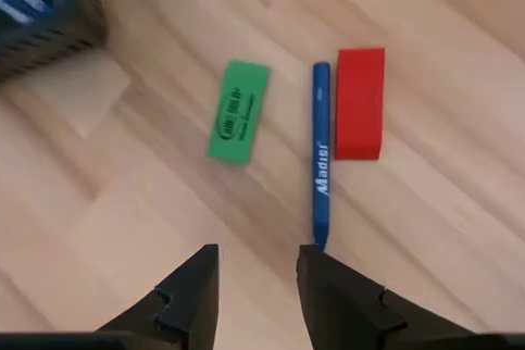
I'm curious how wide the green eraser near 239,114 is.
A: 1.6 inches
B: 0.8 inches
B

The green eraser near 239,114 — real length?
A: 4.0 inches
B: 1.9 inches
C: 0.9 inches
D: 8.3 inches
B

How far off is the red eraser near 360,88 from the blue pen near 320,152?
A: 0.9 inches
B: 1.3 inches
B

